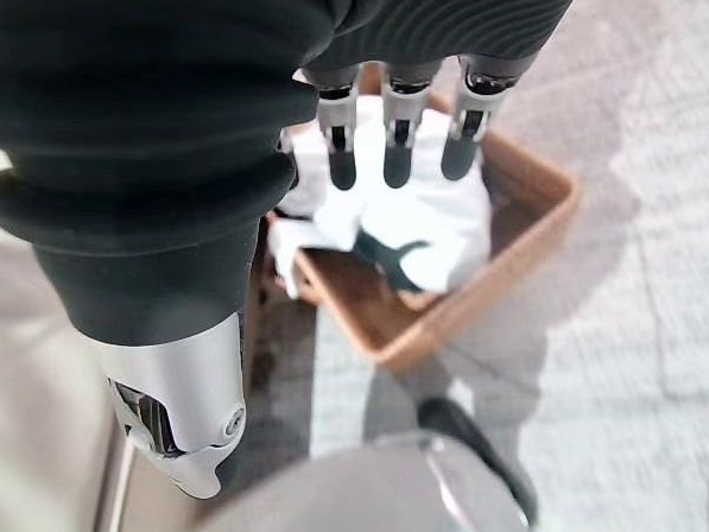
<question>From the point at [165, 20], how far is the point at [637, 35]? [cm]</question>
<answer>102.1 centimeters</answer>
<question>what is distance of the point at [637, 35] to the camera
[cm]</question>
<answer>76.9 centimeters</answer>
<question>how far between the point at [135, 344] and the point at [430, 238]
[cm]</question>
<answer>41.4 centimeters</answer>
